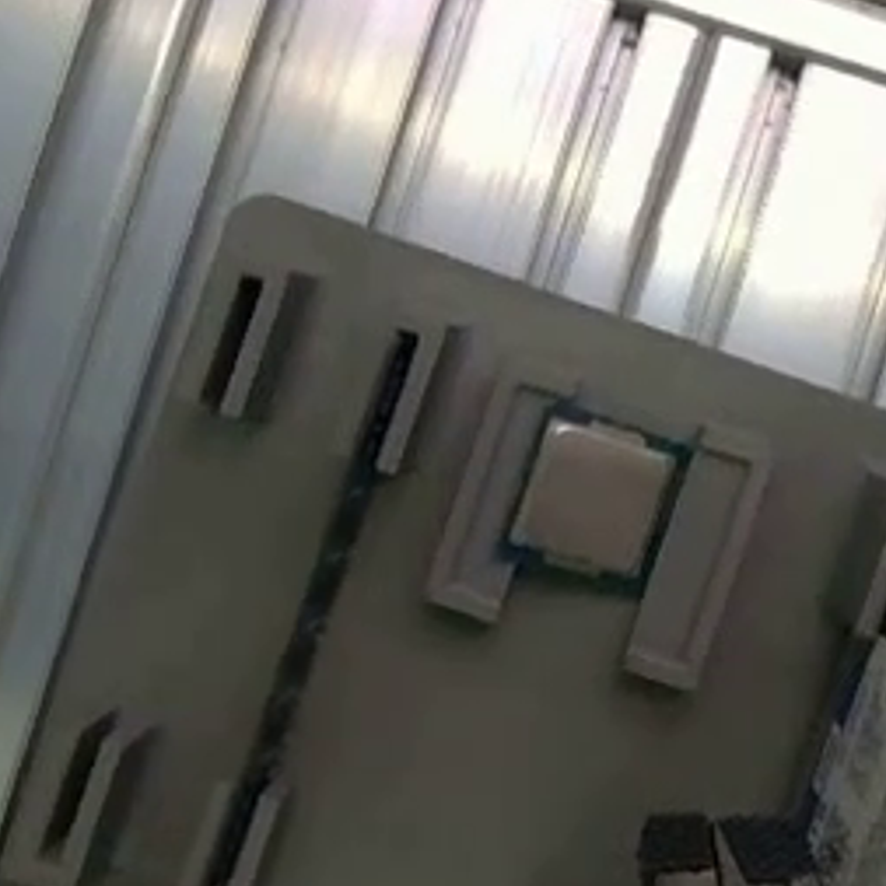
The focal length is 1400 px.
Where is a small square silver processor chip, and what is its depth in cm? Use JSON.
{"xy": [597, 485], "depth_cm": 31.6}
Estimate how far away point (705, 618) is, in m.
0.316
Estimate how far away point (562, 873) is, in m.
0.323
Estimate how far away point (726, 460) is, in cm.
31.9
